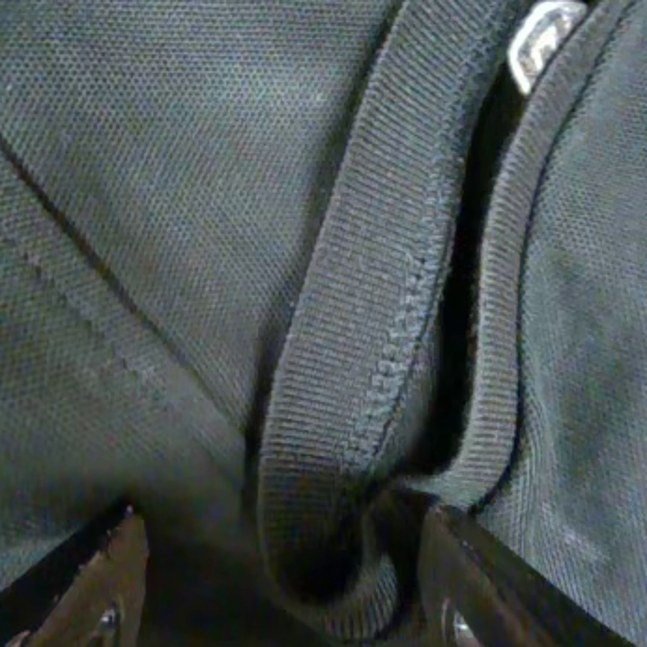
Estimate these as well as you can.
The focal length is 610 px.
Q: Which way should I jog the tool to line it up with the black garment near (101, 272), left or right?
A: left
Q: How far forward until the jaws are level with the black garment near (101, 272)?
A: approximately 0.3 in
